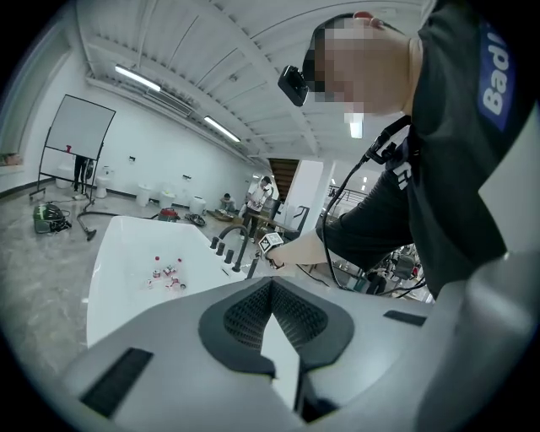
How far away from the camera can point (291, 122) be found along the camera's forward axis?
246.4cm

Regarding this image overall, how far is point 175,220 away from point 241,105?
276.9 centimetres

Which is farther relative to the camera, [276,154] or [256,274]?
[276,154]

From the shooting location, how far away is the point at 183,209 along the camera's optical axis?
12.338ft

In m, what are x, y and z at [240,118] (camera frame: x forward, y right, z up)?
(2.858, -0.818, 2.567)

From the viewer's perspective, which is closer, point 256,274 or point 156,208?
point 256,274

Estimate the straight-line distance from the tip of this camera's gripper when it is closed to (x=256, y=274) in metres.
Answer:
1.948

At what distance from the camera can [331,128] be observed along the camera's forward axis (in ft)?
7.145

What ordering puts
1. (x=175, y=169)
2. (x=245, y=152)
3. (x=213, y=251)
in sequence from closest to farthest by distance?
(x=213, y=251) < (x=175, y=169) < (x=245, y=152)

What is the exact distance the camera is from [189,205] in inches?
163.56

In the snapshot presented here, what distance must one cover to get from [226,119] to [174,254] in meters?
3.346

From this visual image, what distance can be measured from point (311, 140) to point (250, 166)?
3.685 meters

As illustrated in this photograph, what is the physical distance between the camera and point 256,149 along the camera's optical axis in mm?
4396

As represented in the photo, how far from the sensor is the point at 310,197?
3892mm

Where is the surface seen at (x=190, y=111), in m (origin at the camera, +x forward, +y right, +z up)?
(2.521, -2.172, 2.788)

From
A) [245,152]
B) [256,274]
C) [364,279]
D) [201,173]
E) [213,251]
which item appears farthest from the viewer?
[245,152]

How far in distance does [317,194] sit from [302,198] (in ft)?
2.553

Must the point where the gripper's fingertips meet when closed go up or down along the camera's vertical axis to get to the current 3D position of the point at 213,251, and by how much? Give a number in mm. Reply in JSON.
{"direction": "down", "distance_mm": 215}

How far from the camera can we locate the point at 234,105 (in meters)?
2.341

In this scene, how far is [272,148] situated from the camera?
13.467 ft

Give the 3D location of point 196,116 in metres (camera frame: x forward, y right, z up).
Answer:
(3.036, -2.331, 3.097)

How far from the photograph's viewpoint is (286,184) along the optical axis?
5083 millimetres

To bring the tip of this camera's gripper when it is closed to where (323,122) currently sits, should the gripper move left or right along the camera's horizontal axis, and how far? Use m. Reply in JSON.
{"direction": "right", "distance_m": 1.041}

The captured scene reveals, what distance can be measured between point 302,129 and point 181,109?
315.9cm

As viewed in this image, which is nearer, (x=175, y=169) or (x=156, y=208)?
(x=156, y=208)

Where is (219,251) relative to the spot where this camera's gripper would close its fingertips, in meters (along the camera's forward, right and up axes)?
(0.728, -0.366, -0.206)

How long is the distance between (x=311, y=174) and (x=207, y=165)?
3656 millimetres
